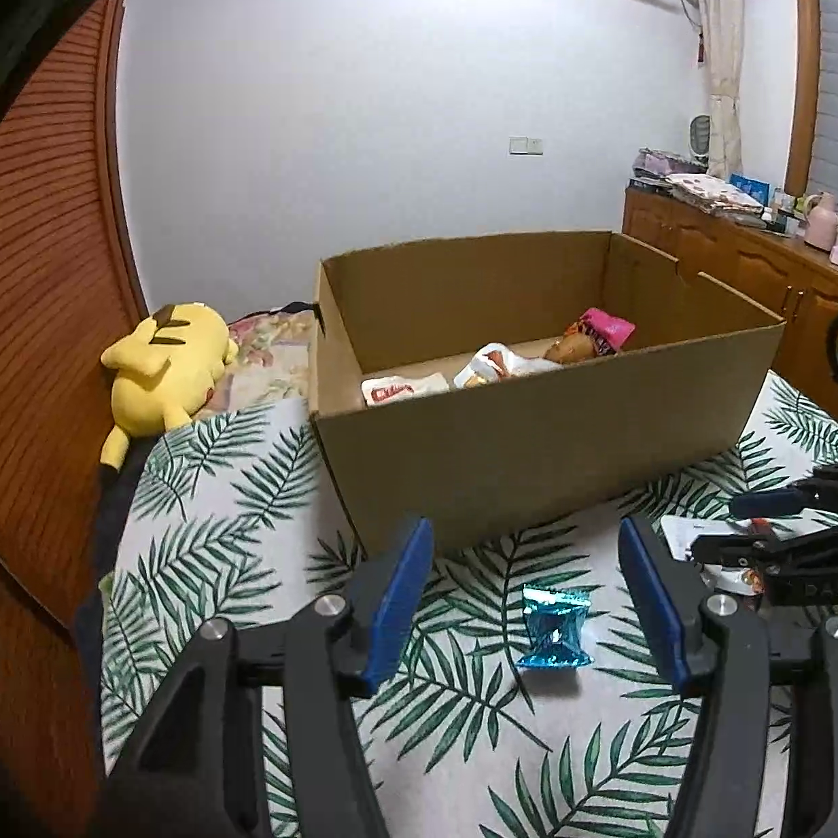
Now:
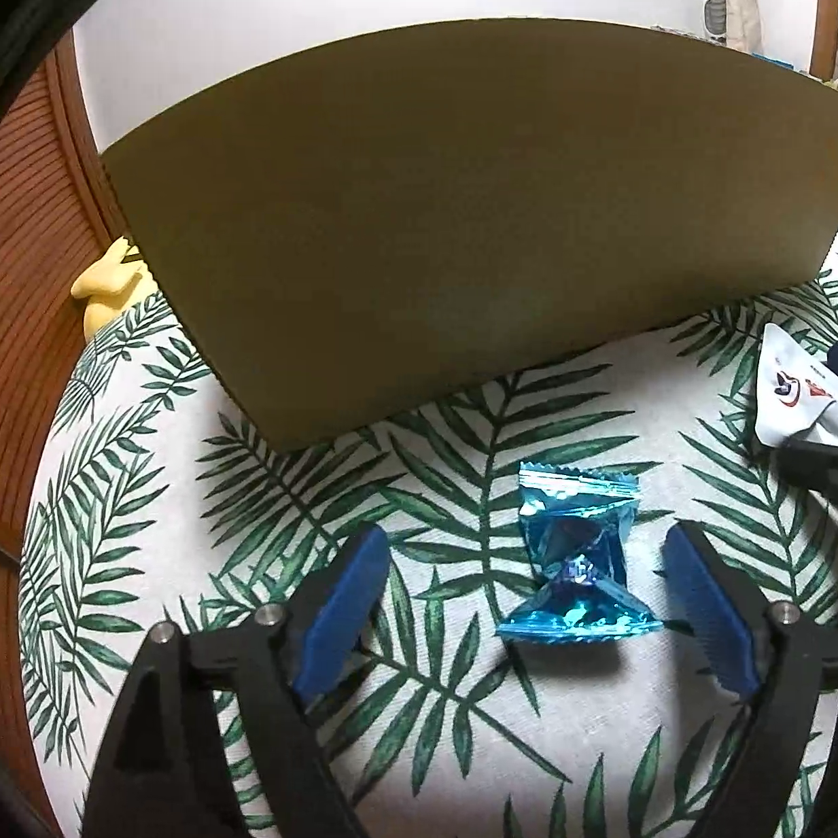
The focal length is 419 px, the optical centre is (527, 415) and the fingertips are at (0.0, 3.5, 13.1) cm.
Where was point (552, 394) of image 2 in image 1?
[541, 545]
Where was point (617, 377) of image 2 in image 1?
[580, 534]
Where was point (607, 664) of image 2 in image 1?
[570, 689]
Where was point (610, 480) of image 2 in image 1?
[573, 595]
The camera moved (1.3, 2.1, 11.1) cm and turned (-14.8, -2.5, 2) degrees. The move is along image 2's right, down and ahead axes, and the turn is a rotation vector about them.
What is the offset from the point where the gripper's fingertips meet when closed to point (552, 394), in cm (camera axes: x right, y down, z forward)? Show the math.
In image 1: (541, 545)
Lens distortion: too large to triangulate
Estimated depth ≈ 15.5 cm
Right of the camera = (x - centre x) · depth / focal length = (552 - 527) · 15.5 / 419 = 0.9 cm
Down from the camera = (y - centre y) · depth / focal length = (394 - 415) · 15.5 / 419 = -0.8 cm
Offset = (right, down, depth) - fingertips = (0.9, -0.8, 15.5) - (0.0, 3.5, 13.1) = (0.9, -4.3, 2.4) cm
Is that point where the fingertips would close? no
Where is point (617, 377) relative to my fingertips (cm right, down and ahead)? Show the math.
In image 1: (580, 534)
Lens distortion: too large to triangulate
Estimated depth ≈ 16.0 cm
Right of the camera = (x - centre x) · depth / focal length = (617 - 527) · 16.0 / 419 = 3.4 cm
Down from the camera = (y - centre y) · depth / focal length = (377 - 415) · 16.0 / 419 = -1.5 cm
Offset = (right, down, depth) - fingertips = (3.4, -1.5, 16.0) - (0.0, 3.5, 13.1) = (3.4, -5.0, 2.9) cm
Is that point where the fingertips would close? no
